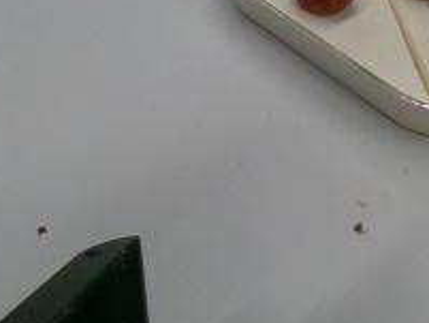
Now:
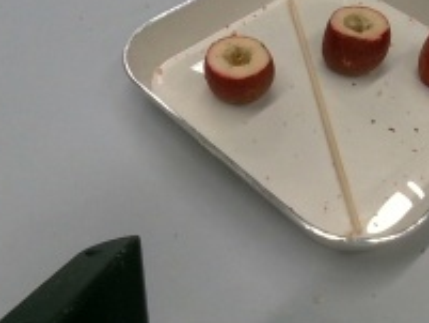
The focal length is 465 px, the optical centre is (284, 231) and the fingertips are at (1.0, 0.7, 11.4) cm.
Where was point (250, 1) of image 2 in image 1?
out of view
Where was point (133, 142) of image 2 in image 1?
[224, 40]
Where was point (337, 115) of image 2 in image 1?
[416, 28]
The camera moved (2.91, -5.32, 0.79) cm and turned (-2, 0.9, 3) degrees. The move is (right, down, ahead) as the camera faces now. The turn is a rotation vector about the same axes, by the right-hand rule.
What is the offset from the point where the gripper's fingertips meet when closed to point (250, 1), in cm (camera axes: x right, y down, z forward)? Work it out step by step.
Match in image 1: out of view, so can't triangulate
Depth by eye ≈ 23.7 cm
Right of the camera = (x − centre x) × depth / focal length = (250 − 284) × 23.7 / 465 = -1.7 cm
Down from the camera = (y − centre y) × depth / focal length = (1 − 231) × 23.7 / 465 = -11.7 cm
From the fingertips = (right, down, depth) − fingertips = (-1.7, -11.7, 23.7) − (1.0, 0.7, 11.4) = (-2.7, -12.4, 12.3) cm
Would closing now pinch that exact spot? no
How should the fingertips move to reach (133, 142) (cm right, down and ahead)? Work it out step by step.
Match in image 1: (224, 40)
Lens distortion: small
Without the rotation = (224, 40) rotated by (2, -0.9, -3) degrees = (205, 24)
Shift in y = 24 − 142 = -118 px
Pixels from centre = 24 − 231 = -207 px
Depth = (focal length × move down − pixels from centre × move ahead) / shift = (465 × (-5.32) − (-207) × 0.79) / (-118) = (-2473.8 − (-163.53)) / (-118) = -2310.27 / (-118) = 19.6 cm
Right of the camera = (x − centre x) × depth / focal length = (133 − 284) × 19.6 / 465 = -6.4 cm
Down from the camera = (y − centre y) × depth / focal length = (142 − 231) × 19.6 / 465 = -3.8 cm
From the fingertips = (right, down, depth) − fingertips = (-6.4, -3.8, 19.6) − (1.0, 0.7, 11.4) = (-7.4, -4.5, 8.2) cm
Would closing now pinch that exact spot? no
